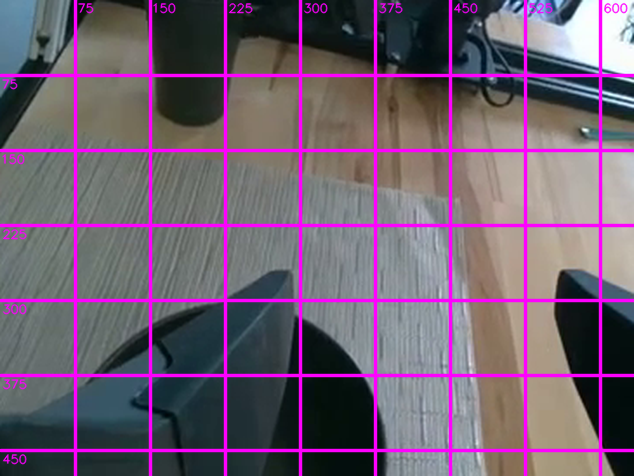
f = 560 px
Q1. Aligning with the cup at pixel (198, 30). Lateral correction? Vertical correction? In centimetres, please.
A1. left: 15 cm and up: 2 cm

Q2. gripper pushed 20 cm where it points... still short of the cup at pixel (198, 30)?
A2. yes

